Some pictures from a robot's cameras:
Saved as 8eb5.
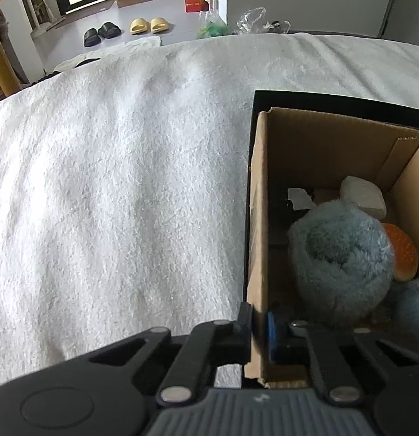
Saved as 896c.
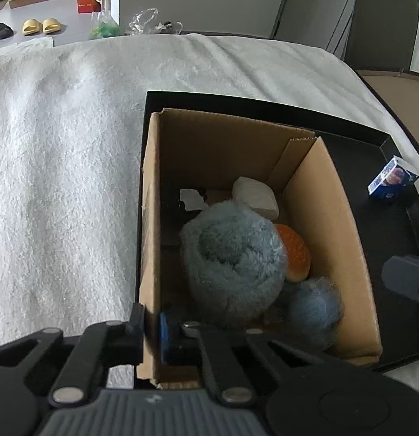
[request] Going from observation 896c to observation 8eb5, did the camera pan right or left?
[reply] Left.
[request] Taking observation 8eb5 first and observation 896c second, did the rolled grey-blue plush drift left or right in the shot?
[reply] Left.
